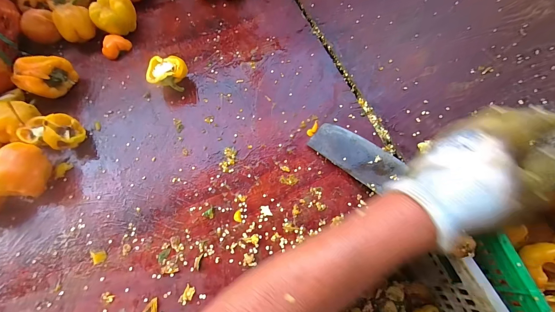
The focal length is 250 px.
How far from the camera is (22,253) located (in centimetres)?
35.5

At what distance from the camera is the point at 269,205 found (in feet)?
1.203

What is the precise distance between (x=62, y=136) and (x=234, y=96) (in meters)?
0.271

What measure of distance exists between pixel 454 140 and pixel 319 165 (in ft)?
0.666

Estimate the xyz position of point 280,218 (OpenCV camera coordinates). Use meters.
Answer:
(0.005, 0.089, 0.358)

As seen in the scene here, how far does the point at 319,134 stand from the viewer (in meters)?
0.406

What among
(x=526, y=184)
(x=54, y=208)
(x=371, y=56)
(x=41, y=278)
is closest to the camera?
(x=526, y=184)

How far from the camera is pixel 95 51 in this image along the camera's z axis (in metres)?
0.508

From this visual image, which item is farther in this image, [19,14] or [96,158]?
[19,14]

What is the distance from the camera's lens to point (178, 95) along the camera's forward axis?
0.447m

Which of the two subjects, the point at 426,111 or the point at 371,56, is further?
the point at 371,56

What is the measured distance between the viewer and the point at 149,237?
1.165 ft

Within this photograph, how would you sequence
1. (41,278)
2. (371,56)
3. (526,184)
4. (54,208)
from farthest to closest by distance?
(371,56) > (54,208) > (41,278) > (526,184)

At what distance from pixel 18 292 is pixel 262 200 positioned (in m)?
0.344

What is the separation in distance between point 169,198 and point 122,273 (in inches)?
4.44

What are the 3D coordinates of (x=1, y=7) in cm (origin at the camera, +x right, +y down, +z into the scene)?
(-49.3, -26.5, 44.9)

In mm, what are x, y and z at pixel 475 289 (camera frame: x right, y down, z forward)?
(310, 209, 393)

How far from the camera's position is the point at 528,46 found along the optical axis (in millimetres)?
465

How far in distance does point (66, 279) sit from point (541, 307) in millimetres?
663

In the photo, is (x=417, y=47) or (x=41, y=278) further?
(x=417, y=47)

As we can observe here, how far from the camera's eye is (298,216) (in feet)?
1.175

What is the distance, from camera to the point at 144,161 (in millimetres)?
403

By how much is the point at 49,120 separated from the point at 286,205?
38.8 cm
